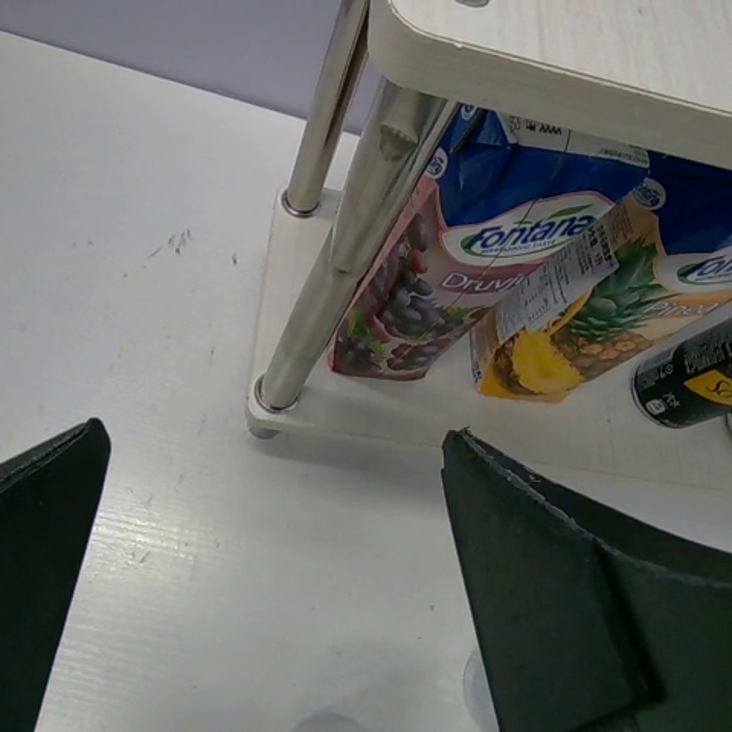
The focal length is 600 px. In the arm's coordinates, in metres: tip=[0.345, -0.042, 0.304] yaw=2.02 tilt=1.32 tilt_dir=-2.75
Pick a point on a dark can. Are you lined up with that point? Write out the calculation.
Dark can: at (731, 366)
Spot straight below the gripper: (198, 571)
Offset right in the image ≈ 0.312 m
Offset up in the image ≈ 0.115 m
Image right, in the arm's axes = (cos(yaw), sin(yaw)) = (cos(2.02), sin(2.02)) = (-0.434, 0.901)
Image up, in the arm's axes = (-sin(yaw), cos(yaw)) = (-0.901, -0.434)
Move = offset right * image right + offset up * image up = 0.312 * (-0.434, 0.901) + 0.115 * (-0.901, -0.434) = (-0.239, 0.231) m
Goal = tip + move = (0.345, -0.042) + (-0.239, 0.231) = (0.106, 0.189) m
Distance to move = sqrt((-0.239)^2 + 0.231^2) = 0.332 m
Lined up (within 0.02 m)? 0.332 >= 0.02, so no
